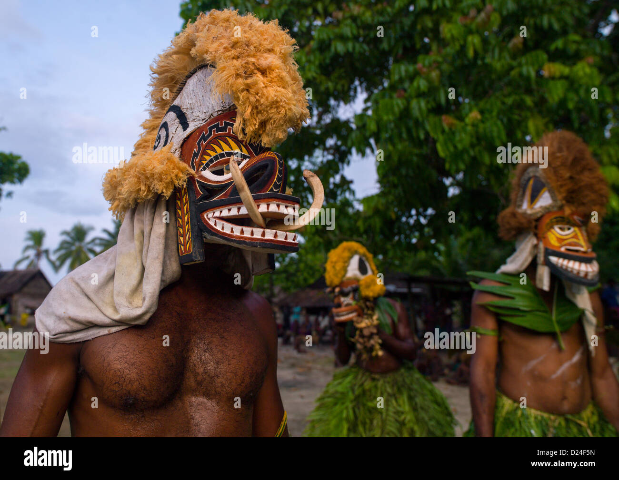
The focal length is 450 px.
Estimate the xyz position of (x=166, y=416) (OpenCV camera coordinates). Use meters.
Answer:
(-0.46, 0.56, 1.43)

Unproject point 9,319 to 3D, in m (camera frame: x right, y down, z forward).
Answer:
(-14.65, 3.90, 21.97)

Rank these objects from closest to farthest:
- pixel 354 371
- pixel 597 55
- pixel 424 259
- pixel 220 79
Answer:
1. pixel 220 79
2. pixel 354 371
3. pixel 597 55
4. pixel 424 259

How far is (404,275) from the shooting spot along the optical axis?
9758 mm

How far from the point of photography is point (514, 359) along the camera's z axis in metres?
2.93

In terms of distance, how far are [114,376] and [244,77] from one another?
1.03 metres

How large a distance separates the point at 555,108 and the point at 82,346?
5251mm

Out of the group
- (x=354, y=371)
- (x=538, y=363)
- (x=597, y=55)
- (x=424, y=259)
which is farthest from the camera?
(x=424, y=259)

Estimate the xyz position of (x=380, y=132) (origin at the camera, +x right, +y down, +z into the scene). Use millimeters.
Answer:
(773, -1177, 4922)

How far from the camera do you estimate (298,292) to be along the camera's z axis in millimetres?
18875

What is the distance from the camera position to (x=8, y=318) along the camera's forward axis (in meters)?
21.8

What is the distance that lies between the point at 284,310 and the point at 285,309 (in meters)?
0.16

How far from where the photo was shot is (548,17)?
502 cm

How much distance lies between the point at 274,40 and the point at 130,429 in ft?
4.48

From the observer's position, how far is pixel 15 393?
4.50ft

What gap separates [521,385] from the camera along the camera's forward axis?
2852 millimetres

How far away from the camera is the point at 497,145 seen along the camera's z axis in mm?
4461

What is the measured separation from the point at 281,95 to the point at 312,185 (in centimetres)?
31

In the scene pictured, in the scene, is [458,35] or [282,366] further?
[282,366]

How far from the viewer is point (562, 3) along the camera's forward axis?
534cm

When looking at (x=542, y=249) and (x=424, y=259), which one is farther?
(x=424, y=259)

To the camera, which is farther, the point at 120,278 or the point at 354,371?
the point at 354,371
